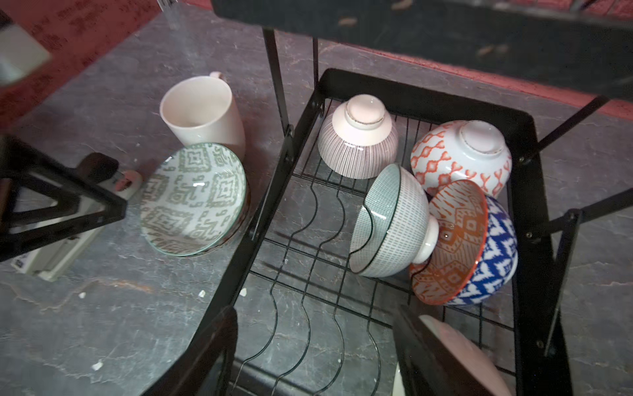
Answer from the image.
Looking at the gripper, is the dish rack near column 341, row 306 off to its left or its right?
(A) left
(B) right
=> (B)
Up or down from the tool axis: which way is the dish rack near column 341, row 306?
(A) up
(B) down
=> (B)
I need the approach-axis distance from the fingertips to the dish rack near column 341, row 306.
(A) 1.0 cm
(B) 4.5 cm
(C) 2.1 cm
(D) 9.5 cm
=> (D)
